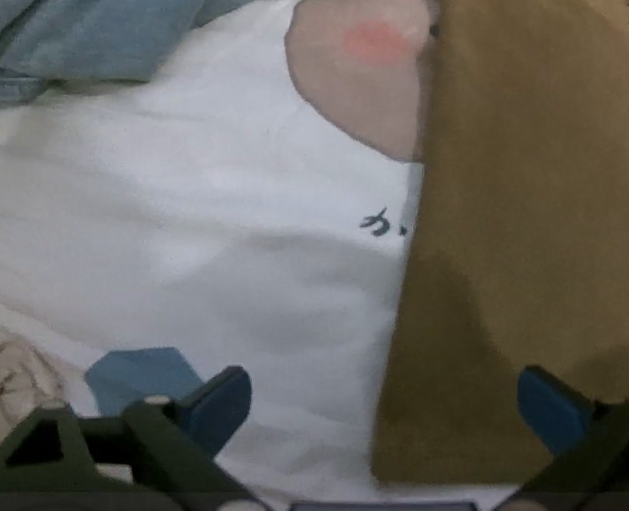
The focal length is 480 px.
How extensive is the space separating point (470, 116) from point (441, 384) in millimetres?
150

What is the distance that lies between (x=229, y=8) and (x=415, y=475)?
0.284 metres

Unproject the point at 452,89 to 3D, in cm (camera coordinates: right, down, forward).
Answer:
(7.8, -9.8, 25.9)

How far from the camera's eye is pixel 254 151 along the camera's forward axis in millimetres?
245

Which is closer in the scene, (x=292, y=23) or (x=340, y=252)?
(x=340, y=252)

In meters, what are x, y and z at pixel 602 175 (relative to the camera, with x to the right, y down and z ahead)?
(0.175, -0.051, 0.252)

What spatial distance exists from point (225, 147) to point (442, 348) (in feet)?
0.493

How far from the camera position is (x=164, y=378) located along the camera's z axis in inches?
8.38

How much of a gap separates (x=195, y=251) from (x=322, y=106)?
0.104 metres

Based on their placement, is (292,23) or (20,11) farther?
(292,23)

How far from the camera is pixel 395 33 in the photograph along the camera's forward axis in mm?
274

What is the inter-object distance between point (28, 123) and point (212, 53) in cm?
11.8

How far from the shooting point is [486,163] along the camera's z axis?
249mm

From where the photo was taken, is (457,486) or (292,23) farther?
(292,23)

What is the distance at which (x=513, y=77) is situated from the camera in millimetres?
265

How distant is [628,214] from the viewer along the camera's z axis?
24.7 cm

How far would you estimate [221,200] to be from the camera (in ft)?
0.775

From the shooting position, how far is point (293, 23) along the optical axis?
0.271 metres

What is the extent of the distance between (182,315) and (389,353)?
0.100 m

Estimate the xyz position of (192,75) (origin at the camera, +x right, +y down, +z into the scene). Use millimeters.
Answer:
(-72, -102, 255)

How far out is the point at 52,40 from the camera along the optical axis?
0.215 m
